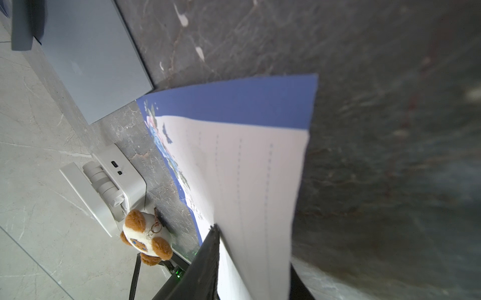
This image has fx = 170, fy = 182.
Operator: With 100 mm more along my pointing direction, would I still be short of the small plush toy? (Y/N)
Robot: N
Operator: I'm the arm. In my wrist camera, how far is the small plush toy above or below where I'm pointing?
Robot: 119 mm down
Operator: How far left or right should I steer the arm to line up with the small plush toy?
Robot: 123 mm left
